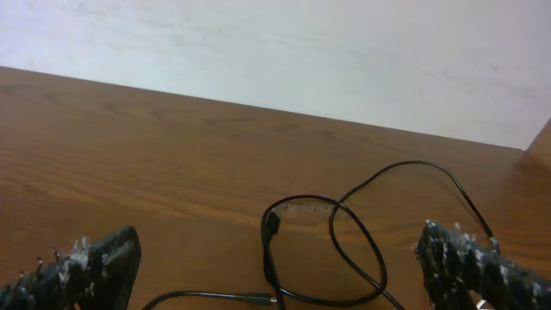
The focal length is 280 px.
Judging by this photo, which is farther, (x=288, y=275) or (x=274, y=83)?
(x=274, y=83)

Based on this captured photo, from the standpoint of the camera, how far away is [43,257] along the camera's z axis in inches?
10.11

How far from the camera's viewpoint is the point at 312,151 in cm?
48.4

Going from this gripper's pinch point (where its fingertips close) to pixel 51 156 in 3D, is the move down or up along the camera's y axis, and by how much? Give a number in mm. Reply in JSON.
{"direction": "up", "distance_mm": 31}

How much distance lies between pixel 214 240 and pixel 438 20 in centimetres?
52.4

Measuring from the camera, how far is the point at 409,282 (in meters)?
0.29

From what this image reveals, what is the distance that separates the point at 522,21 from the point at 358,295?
554 mm

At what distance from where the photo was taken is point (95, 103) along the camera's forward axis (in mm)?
526

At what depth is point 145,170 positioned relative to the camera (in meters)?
0.38

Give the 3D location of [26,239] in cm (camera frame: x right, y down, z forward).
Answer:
(-24.1, 8.4, 27.1)

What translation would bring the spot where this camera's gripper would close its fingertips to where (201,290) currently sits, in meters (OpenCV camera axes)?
(-0.064, 0.089, 0.156)

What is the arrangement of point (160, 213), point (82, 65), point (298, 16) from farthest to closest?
point (82, 65) > point (298, 16) > point (160, 213)

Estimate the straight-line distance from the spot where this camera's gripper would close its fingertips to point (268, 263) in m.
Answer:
0.20

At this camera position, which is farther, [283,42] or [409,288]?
[283,42]

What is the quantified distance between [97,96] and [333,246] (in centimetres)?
52.8

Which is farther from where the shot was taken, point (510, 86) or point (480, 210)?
point (510, 86)

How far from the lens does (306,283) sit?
0.27 metres

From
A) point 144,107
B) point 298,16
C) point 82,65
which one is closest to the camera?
point 298,16

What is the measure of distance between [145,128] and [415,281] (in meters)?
0.45

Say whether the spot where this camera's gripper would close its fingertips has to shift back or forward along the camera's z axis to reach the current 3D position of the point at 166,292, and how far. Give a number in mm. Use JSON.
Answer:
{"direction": "forward", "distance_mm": 151}

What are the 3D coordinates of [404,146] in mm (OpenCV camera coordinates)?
(255, -14, 541)

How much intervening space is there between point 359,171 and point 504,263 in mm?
389

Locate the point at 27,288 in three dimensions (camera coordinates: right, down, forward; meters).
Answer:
(-0.054, 0.030, 0.061)

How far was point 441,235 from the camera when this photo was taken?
0.08 metres

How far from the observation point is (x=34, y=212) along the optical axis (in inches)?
11.75

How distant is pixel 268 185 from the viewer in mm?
390

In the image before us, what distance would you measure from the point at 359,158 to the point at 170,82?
41.3 centimetres
